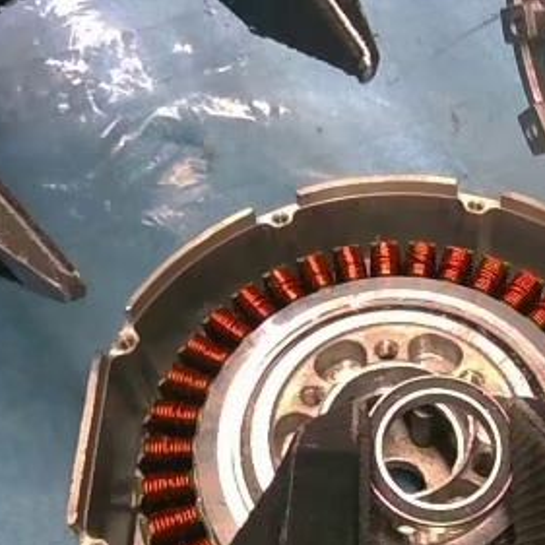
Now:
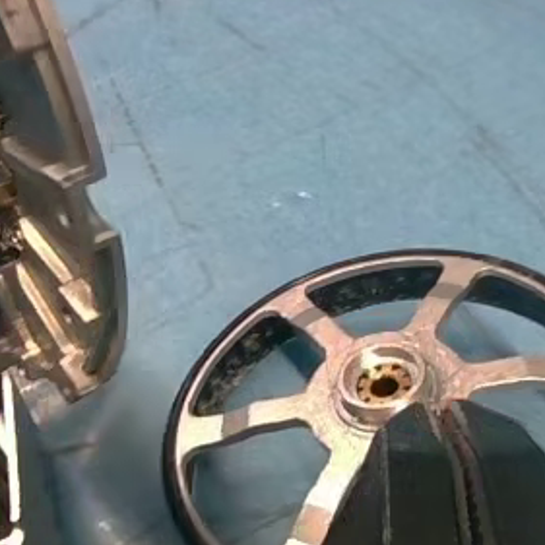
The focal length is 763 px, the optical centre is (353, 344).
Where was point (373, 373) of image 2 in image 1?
out of view
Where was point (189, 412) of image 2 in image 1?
out of view
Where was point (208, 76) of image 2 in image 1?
out of view
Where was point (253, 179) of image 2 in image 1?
out of view
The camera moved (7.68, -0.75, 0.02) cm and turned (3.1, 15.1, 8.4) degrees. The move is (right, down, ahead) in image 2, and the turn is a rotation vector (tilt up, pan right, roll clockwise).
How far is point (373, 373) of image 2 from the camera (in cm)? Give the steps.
Same point in image 1: out of view, so can't triangulate
Depth by eye ≈ 12.7 cm
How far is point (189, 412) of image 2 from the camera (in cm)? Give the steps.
Same point in image 1: out of view, so can't triangulate
Depth by eye ≈ 14.4 cm
